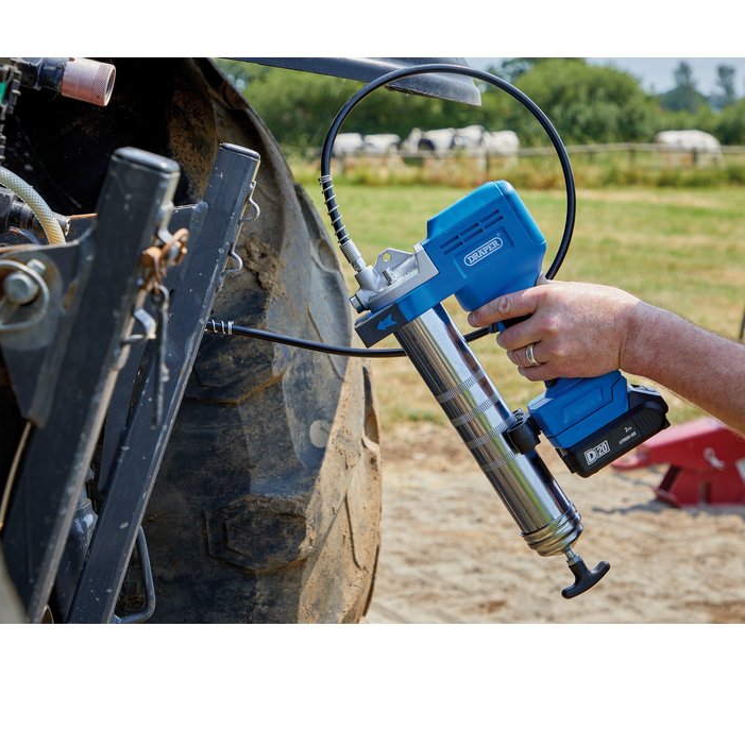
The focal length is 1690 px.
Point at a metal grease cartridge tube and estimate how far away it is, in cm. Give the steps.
Location: (488, 433)
Edge pixels: (418, 318), (569, 554)
Size in the image = √((569 − 418)² + (554 − 318)²) = 280 px
True size ≈ 28.4 cm
Depth = focal length × true size ÷ size in the image = 1690 × 28.4 ÷ 280 = 171.4 cm
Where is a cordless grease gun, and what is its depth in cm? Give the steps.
Location: (456, 374)
Edge pixels: (367, 85), (605, 570)
Size in the image = √((605 − 367)² + (570 − 85)²) = 540 px
True size ≈ 54.8 cm
Depth = focal length × true size ÷ size in the image = 1690 × 54.8 ÷ 540 = 171.5 cm
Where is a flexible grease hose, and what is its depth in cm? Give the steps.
Location: (441, 69)
Edge pixels: (322, 152), (566, 156)
Size in the image = √((566 − 322)² + (156 − 152)²) = 244 px
True size ≈ 25.4 cm
Depth = focal length × true size ÷ size in the image = 1690 × 25.4 ÷ 244 = 175.9 cm
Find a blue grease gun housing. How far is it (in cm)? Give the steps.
Location: (507, 266)
Edge pixels: (435, 217), (620, 455)
Size in the image = √((620 − 435)² + (455 − 217)²) = 301 px
True size ≈ 30.5 cm
Depth = focal length × true size ÷ size in the image = 1690 × 30.5 ÷ 301 = 171.2 cm
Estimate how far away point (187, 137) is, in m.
1.871
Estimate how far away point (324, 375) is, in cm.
190.6
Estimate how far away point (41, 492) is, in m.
1.303
